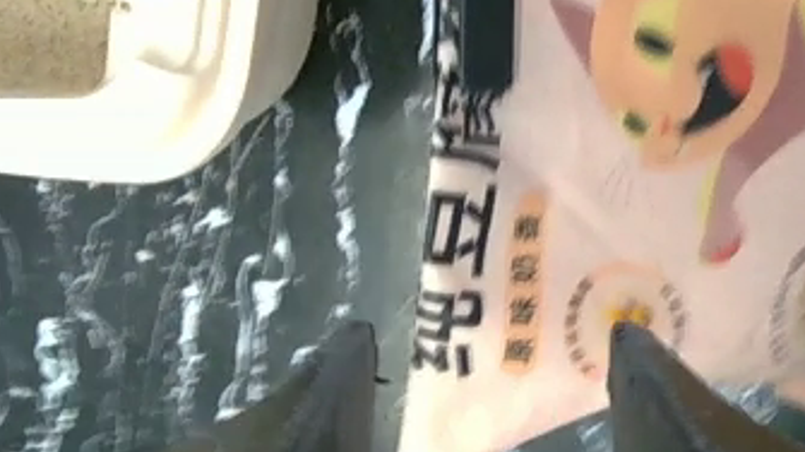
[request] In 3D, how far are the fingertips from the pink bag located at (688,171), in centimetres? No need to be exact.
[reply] about 15 cm
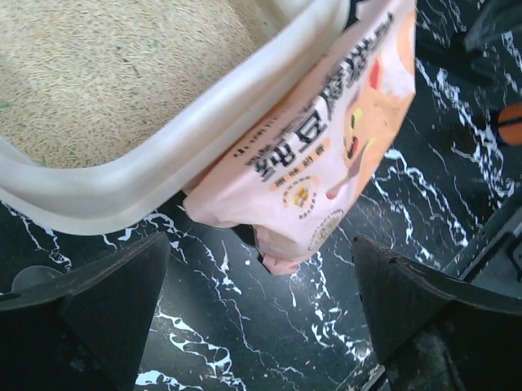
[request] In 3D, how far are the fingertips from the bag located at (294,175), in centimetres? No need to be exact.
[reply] about 9 cm
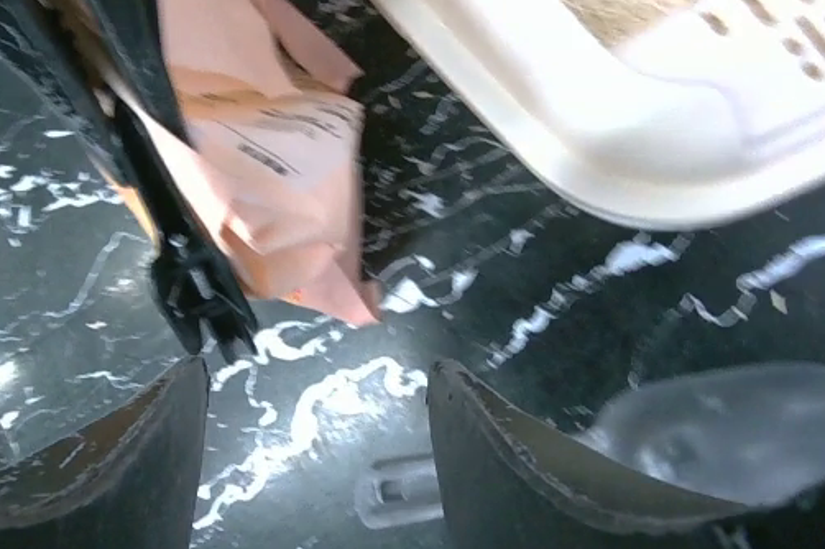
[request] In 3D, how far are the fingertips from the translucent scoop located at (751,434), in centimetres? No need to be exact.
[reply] about 23 cm
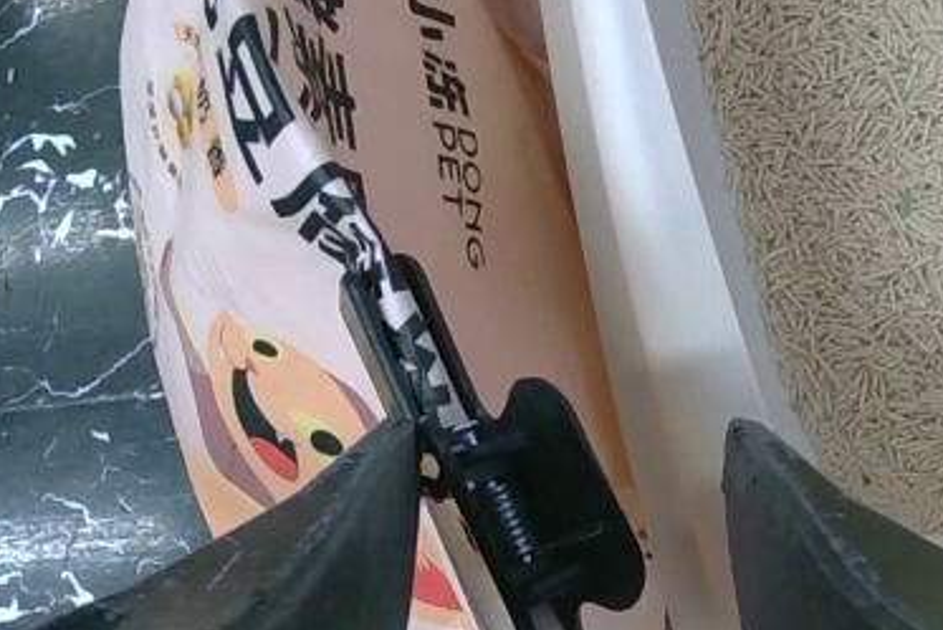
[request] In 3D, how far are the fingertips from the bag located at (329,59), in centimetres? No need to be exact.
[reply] about 9 cm
